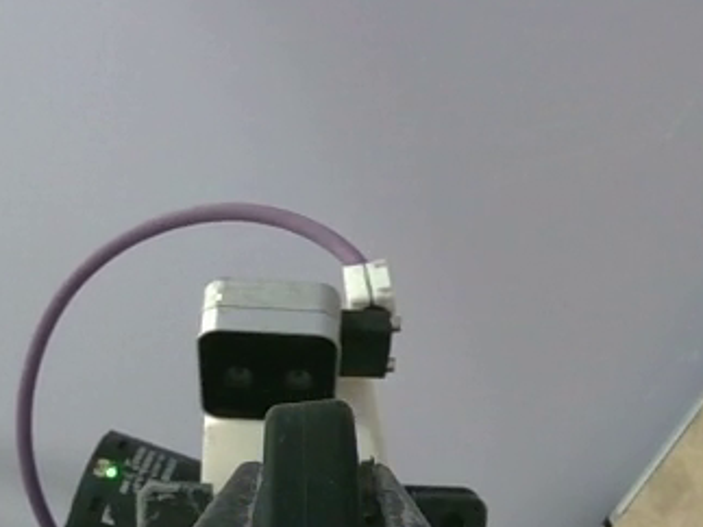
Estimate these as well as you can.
### distance from camera to the point at (532, 223)? [centimeters]
76.9 cm

### From the camera's point of view, is the point at (90, 112) more than 200 cm away? Reply YES or NO.
NO

### If I'm looking through this camera, how far away is the point at (401, 438)? [centimeters]
82.6 cm

### Which object, the point at (297, 290) or the point at (543, 460), has more distance to the camera?
the point at (543, 460)

### More than 40 cm between the camera and the point at (247, 192)? Reply YES or NO.
YES

### the depth at the point at (410, 375)? [centimeters]
80.9 cm

### Estimate the distance that separates the point at (401, 438) and the point at (543, 460). [centimeters]
12.7 cm

